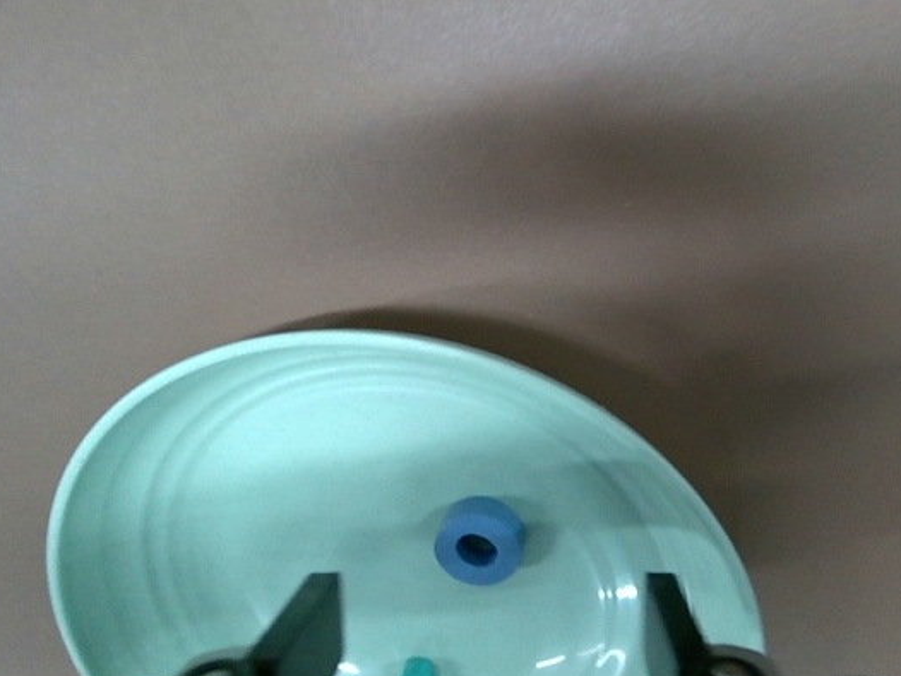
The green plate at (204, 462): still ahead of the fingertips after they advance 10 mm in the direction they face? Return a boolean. true
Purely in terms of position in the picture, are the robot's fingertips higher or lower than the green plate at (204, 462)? lower
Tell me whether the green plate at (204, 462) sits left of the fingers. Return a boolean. true
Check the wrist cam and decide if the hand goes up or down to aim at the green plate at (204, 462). up
